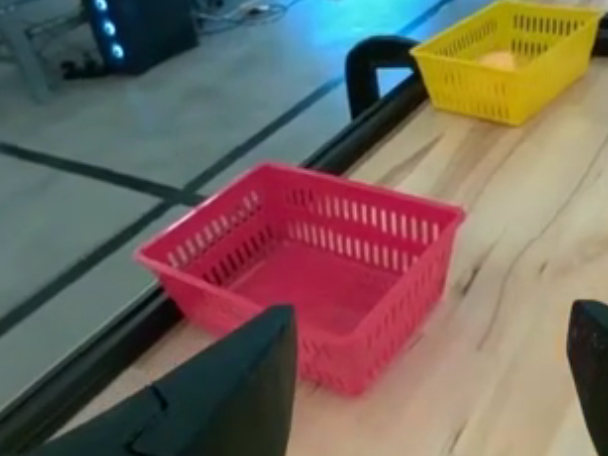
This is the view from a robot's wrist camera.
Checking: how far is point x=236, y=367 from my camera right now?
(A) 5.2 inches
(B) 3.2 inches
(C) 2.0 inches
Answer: (B) 3.2 inches
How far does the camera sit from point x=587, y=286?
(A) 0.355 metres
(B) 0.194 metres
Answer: (A) 0.355 metres
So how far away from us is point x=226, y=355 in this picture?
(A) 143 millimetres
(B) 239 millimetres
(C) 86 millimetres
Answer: (C) 86 millimetres
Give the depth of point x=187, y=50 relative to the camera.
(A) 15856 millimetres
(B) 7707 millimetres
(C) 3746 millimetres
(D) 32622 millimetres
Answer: (C) 3746 millimetres
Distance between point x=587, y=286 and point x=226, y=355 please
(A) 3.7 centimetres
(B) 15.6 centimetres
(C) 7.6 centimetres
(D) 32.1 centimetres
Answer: (D) 32.1 centimetres
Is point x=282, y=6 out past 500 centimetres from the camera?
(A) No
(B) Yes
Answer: (A) No
